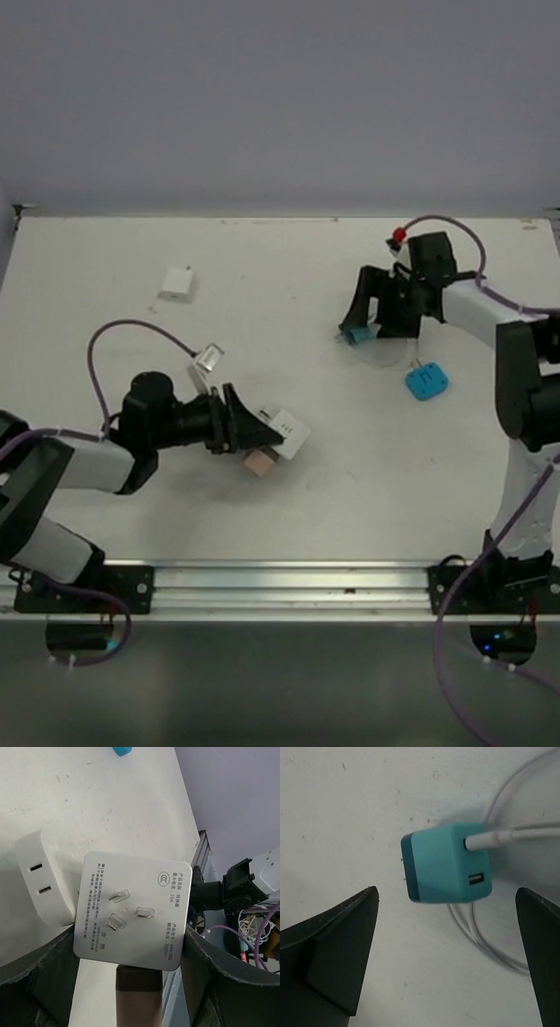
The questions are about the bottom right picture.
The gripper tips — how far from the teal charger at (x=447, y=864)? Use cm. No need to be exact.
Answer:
2 cm
